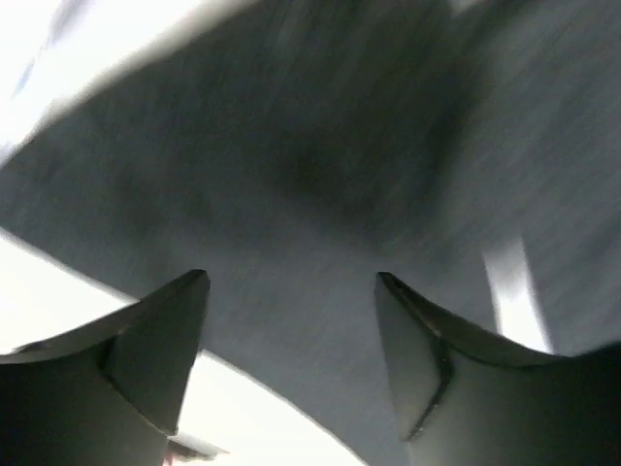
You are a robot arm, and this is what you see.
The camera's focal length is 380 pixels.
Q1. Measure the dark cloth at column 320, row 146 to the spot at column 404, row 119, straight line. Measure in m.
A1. 0.031 m

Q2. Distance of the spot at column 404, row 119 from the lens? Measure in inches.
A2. 5.0 in

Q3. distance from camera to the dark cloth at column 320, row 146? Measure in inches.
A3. 5.5 in

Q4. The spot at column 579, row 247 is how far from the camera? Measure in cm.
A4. 15.3 cm

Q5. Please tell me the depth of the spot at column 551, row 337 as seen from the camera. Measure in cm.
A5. 19.9 cm

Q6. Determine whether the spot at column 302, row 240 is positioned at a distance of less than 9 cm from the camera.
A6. No

